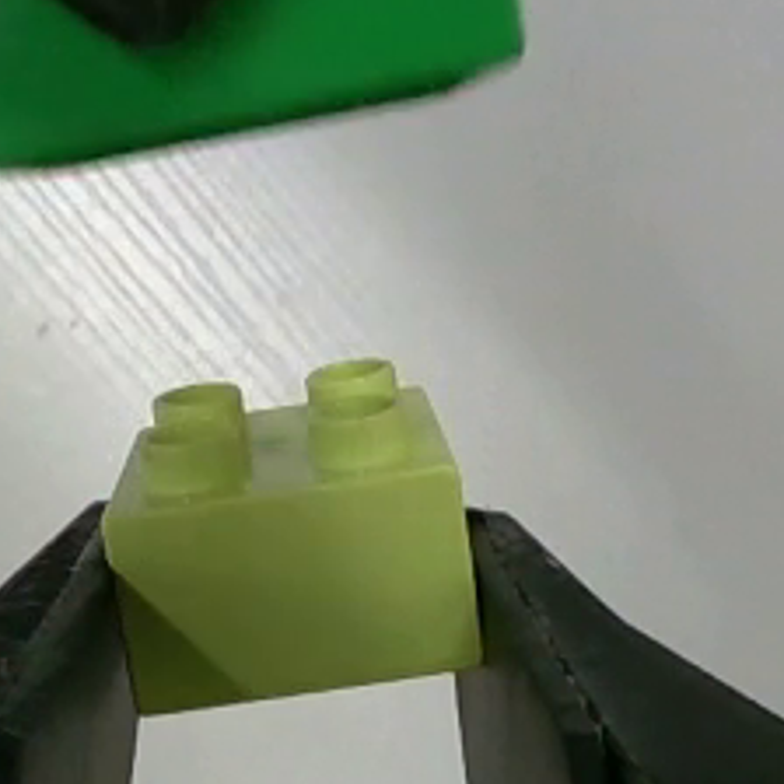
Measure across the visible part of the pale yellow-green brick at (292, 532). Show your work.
Actual span ≈ 3.1 cm
Endpoints: (109, 559), (463, 508)
Span in the image = √((463 − 109)² + (559 − 508)²) = 358 px
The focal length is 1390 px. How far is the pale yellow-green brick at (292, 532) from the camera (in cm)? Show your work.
Depth = focal length × actual span / span in the image = 1390 × 3.1 / 358 = 12.0 cm
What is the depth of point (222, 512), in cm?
11.9
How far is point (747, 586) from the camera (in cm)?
34.6
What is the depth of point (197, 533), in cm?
12.0
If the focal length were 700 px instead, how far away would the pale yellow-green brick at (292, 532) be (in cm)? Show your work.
Depth = focal length × actual span / span in the image = 700 × 3.1 / 358 = 6.1 cm
